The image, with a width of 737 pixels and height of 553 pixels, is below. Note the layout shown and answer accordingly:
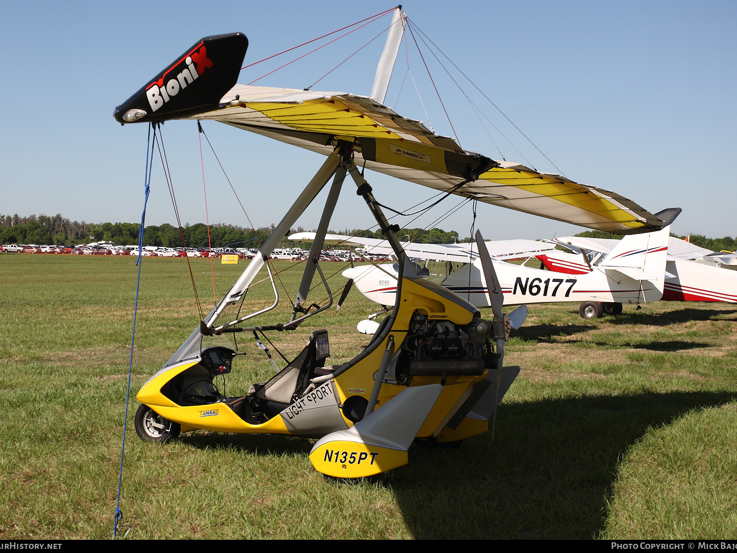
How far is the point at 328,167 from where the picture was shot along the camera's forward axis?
4988mm

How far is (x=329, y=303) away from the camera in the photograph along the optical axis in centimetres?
564

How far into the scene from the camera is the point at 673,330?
1449 cm

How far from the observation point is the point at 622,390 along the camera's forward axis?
7557 millimetres

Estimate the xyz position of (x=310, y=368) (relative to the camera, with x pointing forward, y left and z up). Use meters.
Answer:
(5.57, 0.61, -0.96)

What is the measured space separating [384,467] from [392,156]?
2.63 m

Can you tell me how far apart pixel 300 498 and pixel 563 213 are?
4.01m

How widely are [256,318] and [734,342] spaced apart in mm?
12172

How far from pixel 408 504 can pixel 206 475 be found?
6.00 feet

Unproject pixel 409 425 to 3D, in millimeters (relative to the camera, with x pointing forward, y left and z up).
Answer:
(4345, -339, -1224)

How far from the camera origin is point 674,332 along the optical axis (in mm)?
14066

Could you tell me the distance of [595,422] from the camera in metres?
5.98

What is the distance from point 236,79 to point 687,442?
17.6ft

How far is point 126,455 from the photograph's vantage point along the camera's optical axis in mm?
5076

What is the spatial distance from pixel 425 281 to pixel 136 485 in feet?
10.2

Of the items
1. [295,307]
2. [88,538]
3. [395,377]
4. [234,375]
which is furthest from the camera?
[234,375]

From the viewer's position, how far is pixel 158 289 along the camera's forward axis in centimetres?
2735

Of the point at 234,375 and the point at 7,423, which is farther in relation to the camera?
the point at 234,375

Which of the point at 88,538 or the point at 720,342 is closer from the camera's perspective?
the point at 88,538

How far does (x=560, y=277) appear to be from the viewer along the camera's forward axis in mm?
14678

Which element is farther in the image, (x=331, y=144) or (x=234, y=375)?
(x=234, y=375)

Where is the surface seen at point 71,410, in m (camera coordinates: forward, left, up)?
(6.37, 3.55, -1.60)

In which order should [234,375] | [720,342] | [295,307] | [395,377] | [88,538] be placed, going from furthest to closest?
1. [720,342]
2. [234,375]
3. [295,307]
4. [395,377]
5. [88,538]
